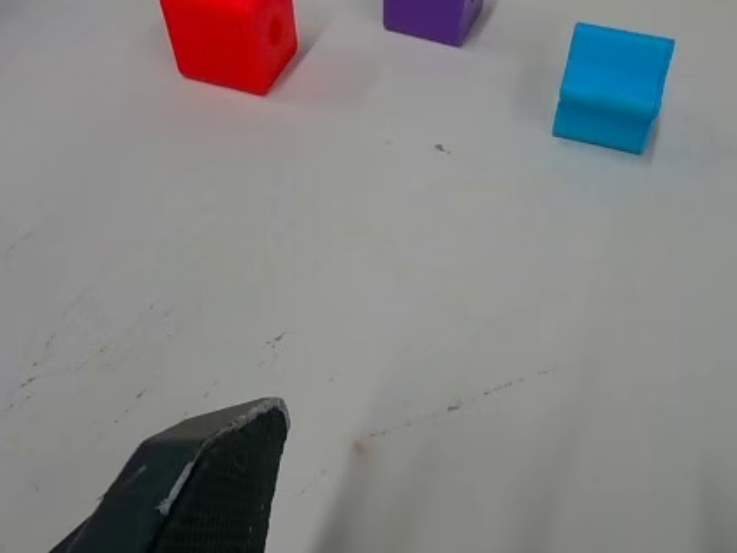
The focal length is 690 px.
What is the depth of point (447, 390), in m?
0.156
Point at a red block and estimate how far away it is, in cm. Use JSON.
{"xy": [227, 0], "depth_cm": 19.1}
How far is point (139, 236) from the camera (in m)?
0.175
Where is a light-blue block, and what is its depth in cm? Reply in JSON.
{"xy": [618, 69], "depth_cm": 19.5}
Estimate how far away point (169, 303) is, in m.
0.163
